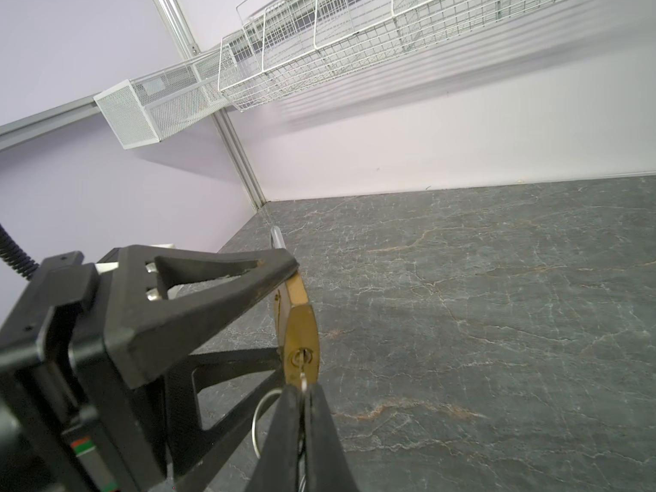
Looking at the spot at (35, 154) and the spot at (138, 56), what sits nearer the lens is the spot at (35, 154).
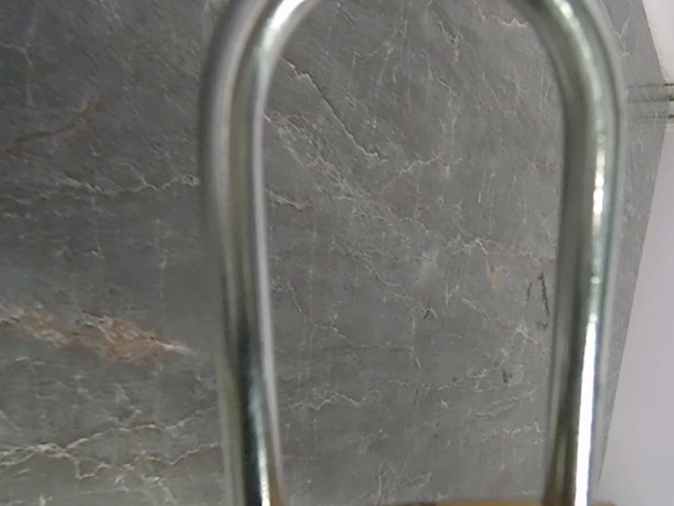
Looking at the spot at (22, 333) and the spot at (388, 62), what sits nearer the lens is the spot at (22, 333).
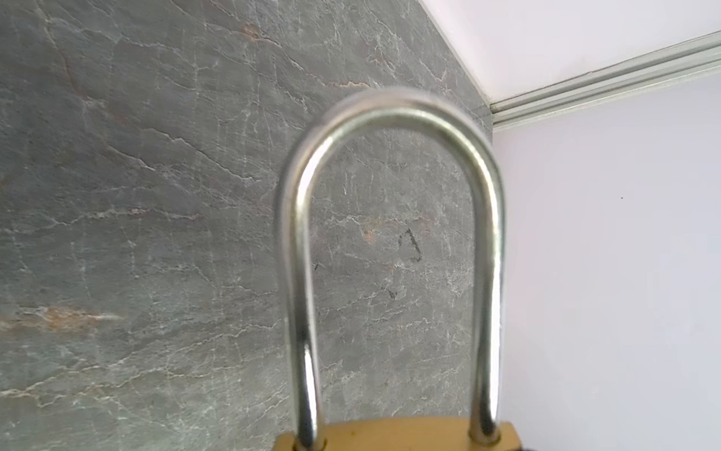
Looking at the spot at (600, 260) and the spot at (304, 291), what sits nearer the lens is the spot at (304, 291).
